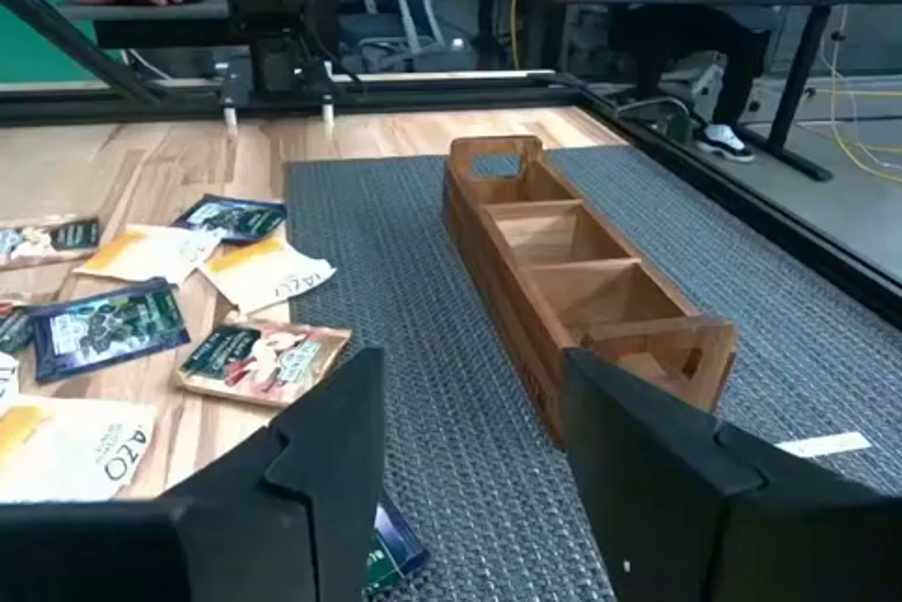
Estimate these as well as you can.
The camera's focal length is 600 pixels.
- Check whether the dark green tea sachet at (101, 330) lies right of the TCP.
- No.
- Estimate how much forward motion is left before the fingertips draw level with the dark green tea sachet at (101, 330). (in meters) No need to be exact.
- 0.21 m or so.
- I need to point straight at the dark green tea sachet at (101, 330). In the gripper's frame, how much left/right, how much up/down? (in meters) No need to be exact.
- Move 0.19 m to the left and 0.10 m down.
